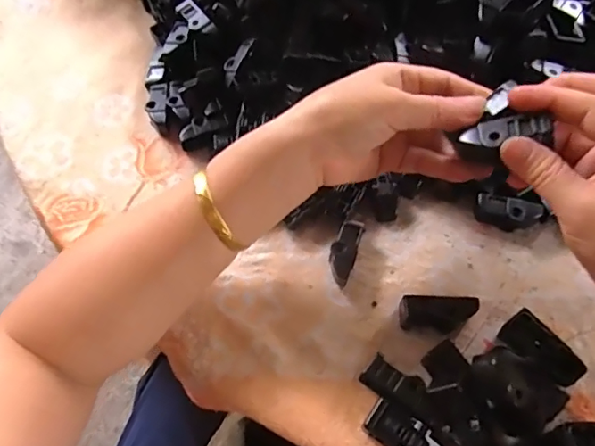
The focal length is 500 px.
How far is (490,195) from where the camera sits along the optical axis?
0.360 metres

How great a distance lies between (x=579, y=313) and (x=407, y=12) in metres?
0.255

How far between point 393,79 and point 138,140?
0.218 meters

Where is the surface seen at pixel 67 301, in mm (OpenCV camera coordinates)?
(-133, 46, 289)

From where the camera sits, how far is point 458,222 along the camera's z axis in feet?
1.217

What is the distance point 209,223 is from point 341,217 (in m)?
0.110

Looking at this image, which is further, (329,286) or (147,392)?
(147,392)

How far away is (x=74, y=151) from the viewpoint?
1.323ft

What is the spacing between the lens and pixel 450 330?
0.329 metres

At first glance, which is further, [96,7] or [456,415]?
[96,7]

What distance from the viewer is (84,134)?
41.1cm

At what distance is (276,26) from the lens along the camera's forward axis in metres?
0.390

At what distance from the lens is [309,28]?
38.6 centimetres

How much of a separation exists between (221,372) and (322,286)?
88mm

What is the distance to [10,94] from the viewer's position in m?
0.432

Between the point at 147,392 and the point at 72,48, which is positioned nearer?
the point at 72,48

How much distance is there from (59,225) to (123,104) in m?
0.119

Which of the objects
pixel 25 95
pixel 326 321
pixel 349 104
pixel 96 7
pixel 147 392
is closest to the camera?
pixel 349 104

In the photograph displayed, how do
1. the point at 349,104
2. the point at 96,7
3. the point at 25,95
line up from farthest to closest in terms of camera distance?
the point at 96,7, the point at 25,95, the point at 349,104

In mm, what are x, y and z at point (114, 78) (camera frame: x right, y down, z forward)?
(-162, -129, 442)

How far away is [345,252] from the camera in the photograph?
0.343 meters

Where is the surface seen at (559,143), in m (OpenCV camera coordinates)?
(0.150, -0.046, 0.286)

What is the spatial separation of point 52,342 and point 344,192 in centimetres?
21.2
